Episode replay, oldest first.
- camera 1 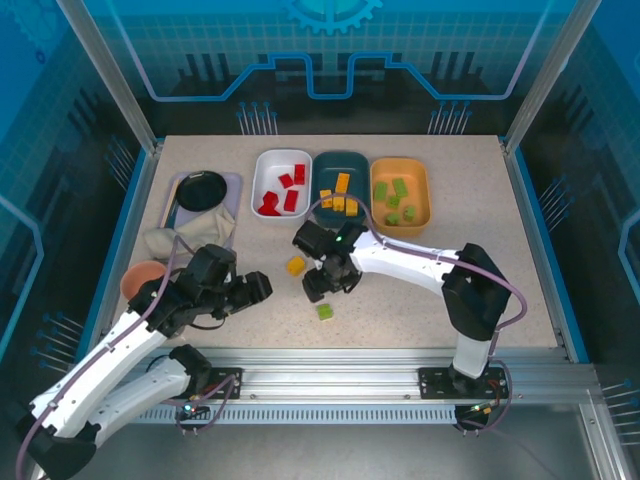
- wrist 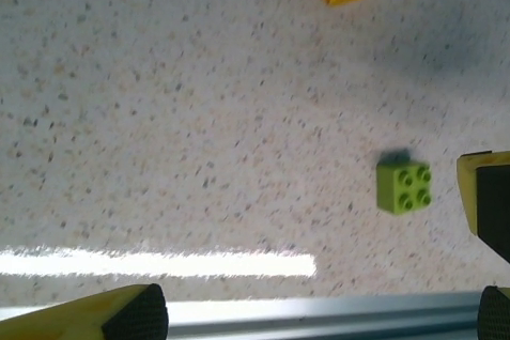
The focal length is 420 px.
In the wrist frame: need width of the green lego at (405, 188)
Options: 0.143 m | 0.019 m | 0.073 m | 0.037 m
0.037 m
